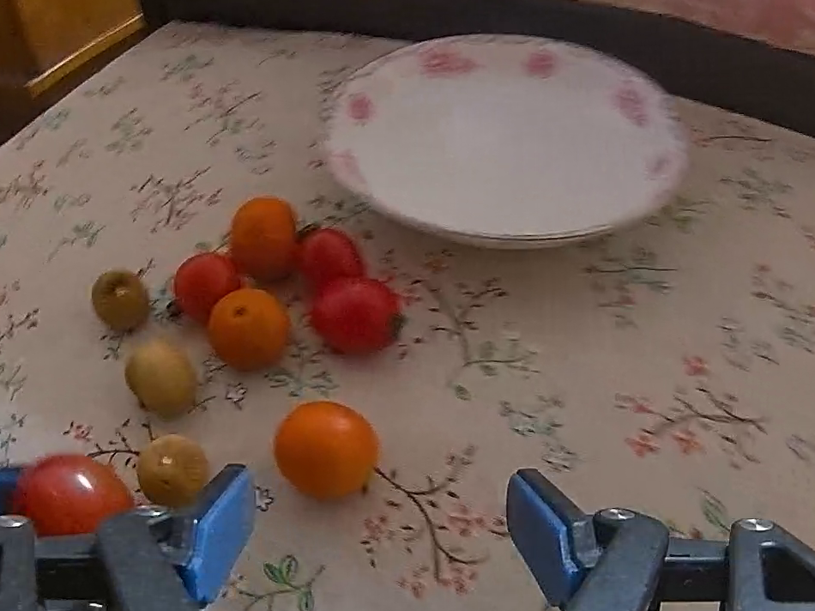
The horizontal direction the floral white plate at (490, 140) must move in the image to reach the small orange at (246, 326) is left.
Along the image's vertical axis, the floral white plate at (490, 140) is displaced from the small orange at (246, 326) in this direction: up.
